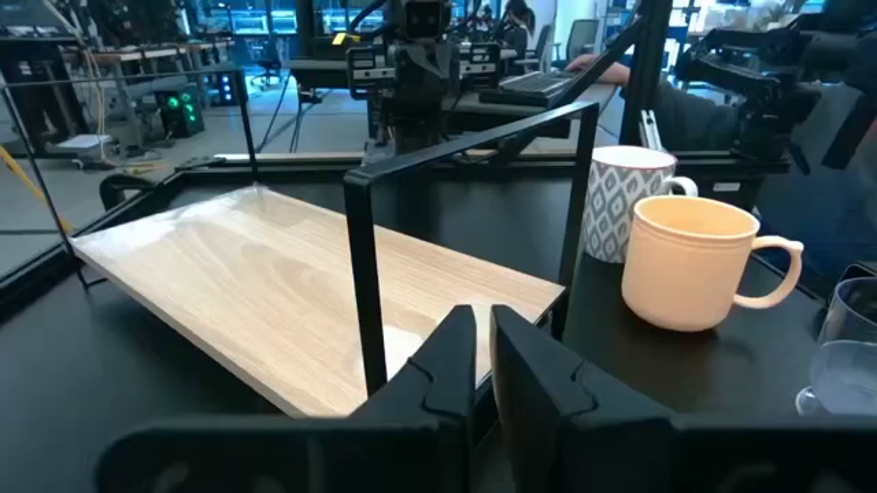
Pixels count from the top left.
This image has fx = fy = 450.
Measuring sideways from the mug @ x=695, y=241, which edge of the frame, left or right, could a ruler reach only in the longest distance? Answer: left
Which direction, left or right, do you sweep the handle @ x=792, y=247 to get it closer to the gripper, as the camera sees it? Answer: left
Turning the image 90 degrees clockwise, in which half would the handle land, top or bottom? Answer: bottom
